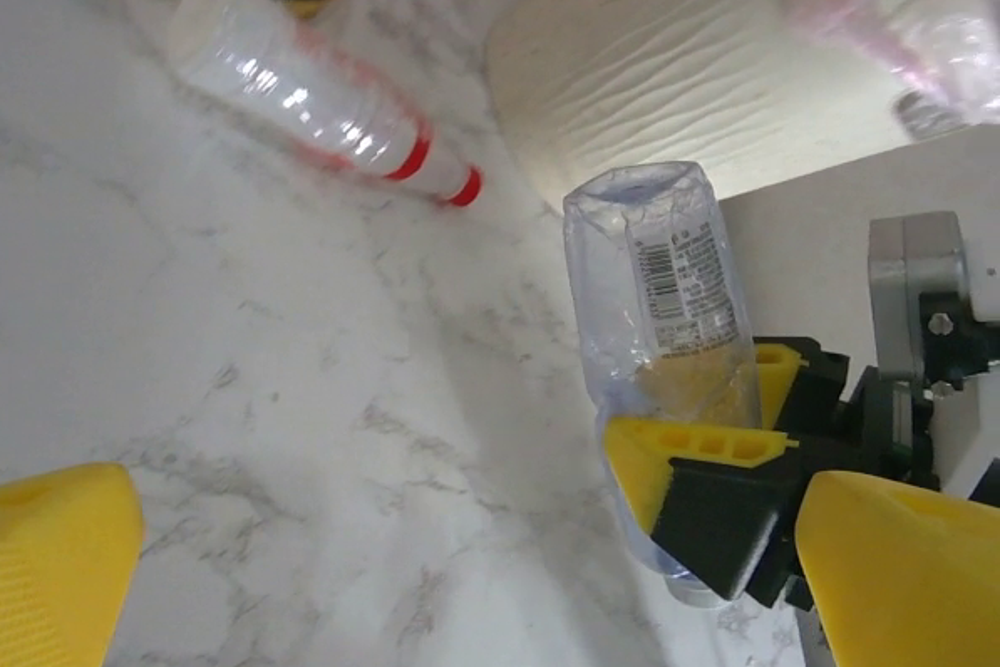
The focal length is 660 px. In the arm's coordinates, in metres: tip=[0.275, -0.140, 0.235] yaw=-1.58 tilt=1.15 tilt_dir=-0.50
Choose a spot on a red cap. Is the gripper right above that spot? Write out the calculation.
Red cap: at (466, 188)
Spot straight below the gripper: (32, 545)
Gap right in the image ≈ 0.187 m
Gap up in the image ≈ 0.229 m
Image right, in the arm's axes = (cos(yaw), sin(yaw)) = (cos(-1.58), sin(-1.58)) = (-0.009, -1.000)
Image up, in the arm's axes = (-sin(yaw), cos(yaw)) = (1.000, -0.009)
Move = gap right × image right + gap up × image up = 0.187 × (-0.009, -1.000) + 0.229 × (1.000, -0.009) = (0.227, -0.189) m
Goal = tip + move = (0.275, -0.140) + (0.227, -0.189) = (0.502, -0.329) m
Distance to move = √(0.227² + (-0.189)²) = 0.295 m
Lined up (within 0.02 m)? 0.295 ≥ 0.02, so no
